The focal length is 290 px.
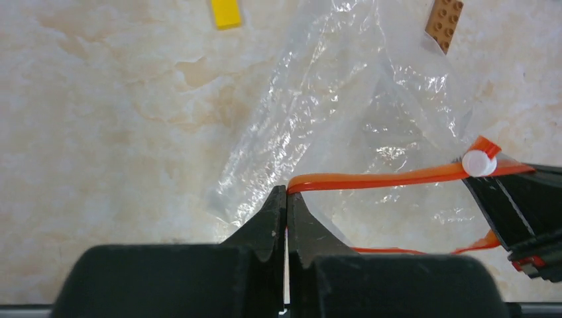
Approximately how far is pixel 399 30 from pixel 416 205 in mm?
209

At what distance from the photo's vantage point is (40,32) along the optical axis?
26.0cm

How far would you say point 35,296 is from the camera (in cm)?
27.6

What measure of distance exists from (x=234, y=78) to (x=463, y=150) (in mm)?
292

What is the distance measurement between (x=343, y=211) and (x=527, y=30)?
0.331m

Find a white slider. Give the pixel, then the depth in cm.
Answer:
(478, 162), 21.8 cm

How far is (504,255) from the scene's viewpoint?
0.381m

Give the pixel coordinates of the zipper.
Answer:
(384, 179)

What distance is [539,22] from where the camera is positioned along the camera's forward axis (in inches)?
14.33

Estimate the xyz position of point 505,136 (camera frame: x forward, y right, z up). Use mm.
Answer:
(368, 285, 29)

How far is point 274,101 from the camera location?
30.7 centimetres

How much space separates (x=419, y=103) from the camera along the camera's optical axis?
34.0cm

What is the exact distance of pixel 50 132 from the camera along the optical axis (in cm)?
26.8

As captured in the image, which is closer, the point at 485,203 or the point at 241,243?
the point at 241,243

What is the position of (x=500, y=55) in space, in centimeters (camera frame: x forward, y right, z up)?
(35.7, 27.0, 13.1)

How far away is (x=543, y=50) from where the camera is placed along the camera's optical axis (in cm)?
36.8

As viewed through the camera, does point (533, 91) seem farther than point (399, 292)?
Yes

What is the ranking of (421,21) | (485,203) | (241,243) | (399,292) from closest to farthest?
(399,292)
(241,243)
(485,203)
(421,21)

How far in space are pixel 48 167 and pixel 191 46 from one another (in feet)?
0.590
